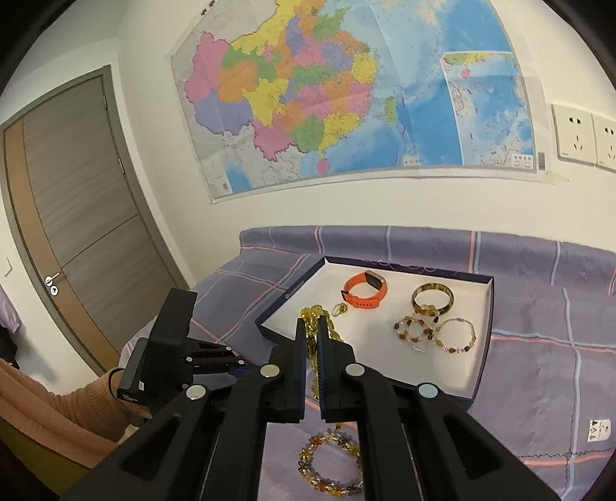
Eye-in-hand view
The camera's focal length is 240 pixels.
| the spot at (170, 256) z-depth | 1331 mm. |
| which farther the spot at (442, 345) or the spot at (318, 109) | The spot at (318, 109). |
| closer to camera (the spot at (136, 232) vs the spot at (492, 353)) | The spot at (492, 353). |
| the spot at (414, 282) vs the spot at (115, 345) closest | The spot at (414, 282). |
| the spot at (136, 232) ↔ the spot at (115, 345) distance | 725 mm. |
